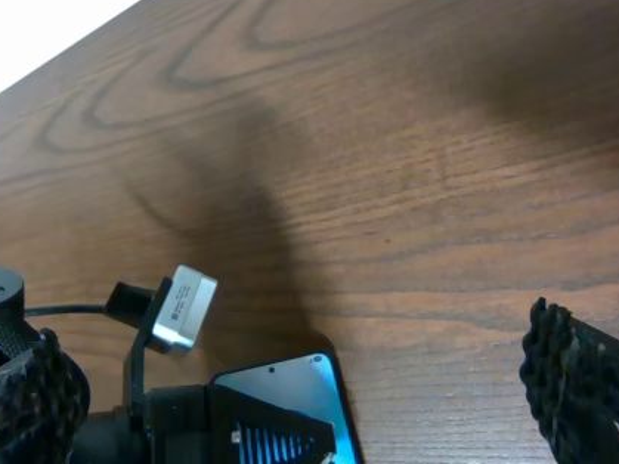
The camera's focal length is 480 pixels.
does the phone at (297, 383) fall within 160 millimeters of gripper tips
no
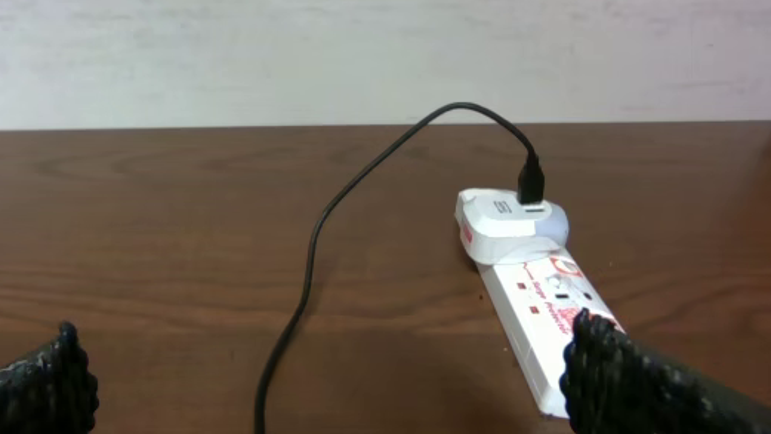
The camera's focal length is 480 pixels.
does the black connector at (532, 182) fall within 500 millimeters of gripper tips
yes
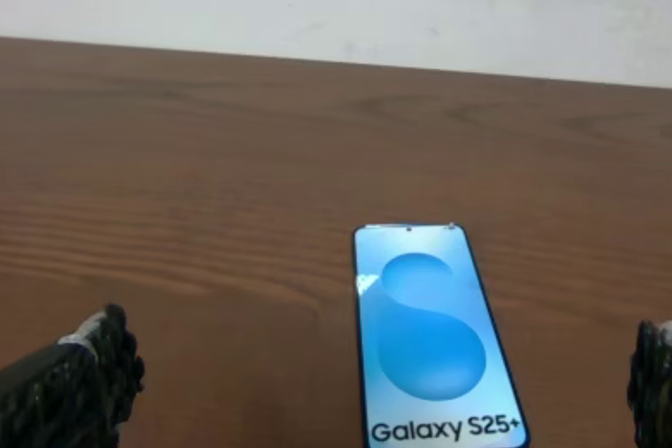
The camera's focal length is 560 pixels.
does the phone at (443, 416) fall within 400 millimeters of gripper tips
yes
